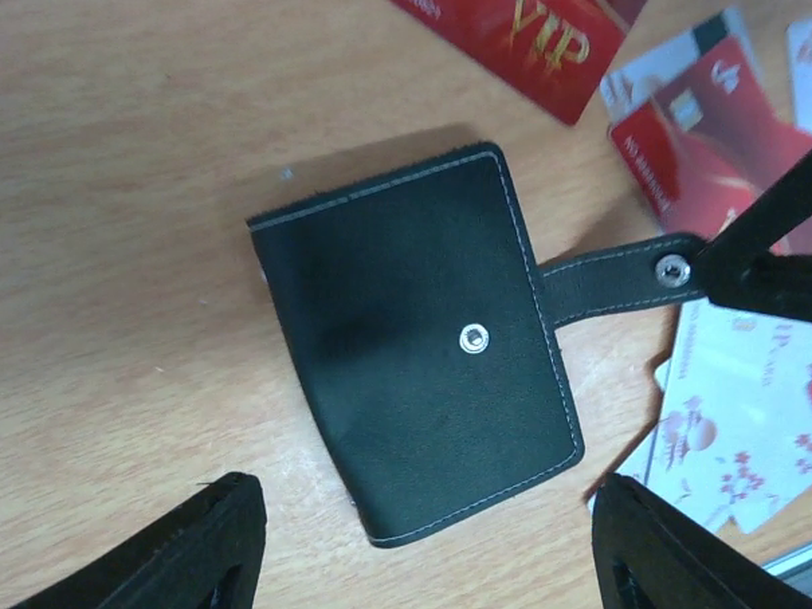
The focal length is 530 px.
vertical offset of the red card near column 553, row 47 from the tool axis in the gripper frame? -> up: 7.7 centimeters
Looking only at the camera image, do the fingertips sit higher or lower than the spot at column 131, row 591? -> higher
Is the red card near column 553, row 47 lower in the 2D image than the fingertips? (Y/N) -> N
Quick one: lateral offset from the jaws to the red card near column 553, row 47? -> right: 3.6 centimeters
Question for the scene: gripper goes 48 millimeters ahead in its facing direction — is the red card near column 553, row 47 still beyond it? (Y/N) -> Y
